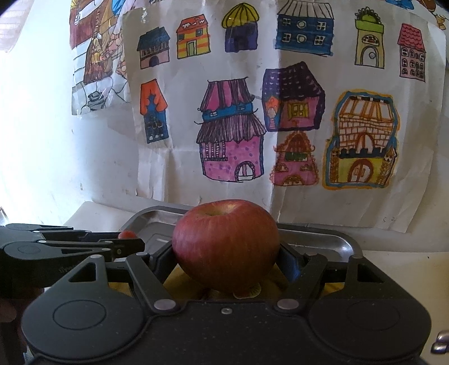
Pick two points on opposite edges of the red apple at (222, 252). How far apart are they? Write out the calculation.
Actual size ≈ 5.6 cm
Opposite edges: (211, 288), (239, 199)
Size in the image = √((239 - 211)² + (288 - 199)²) = 93 px
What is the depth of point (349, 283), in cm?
6.1
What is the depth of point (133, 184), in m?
0.31
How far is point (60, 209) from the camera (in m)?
0.47
